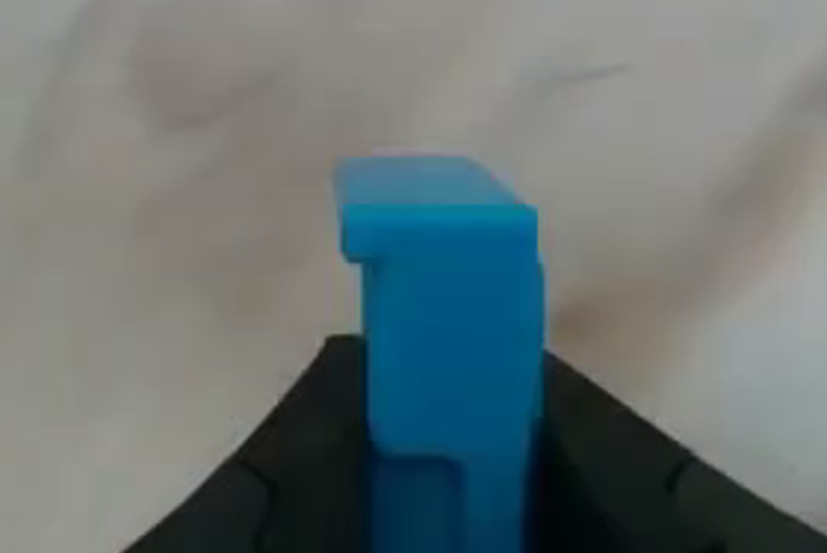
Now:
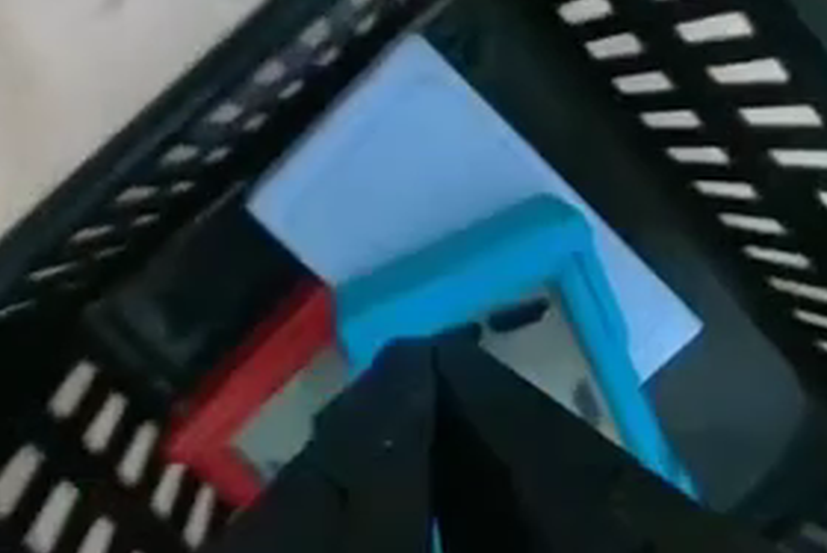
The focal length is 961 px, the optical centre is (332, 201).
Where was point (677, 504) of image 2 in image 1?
on the gripper
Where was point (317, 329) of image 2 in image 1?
out of view
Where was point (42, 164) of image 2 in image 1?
out of view
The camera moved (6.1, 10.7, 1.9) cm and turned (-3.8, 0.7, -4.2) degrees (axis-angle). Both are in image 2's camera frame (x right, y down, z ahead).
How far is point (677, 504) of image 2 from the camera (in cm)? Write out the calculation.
Match in image 1: it moves with the camera, so can't triangulate
Depth by eye ≈ 6.8 cm
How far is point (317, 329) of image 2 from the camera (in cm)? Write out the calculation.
Match in image 1: out of view, so can't triangulate
Depth by eye ≈ 13.6 cm
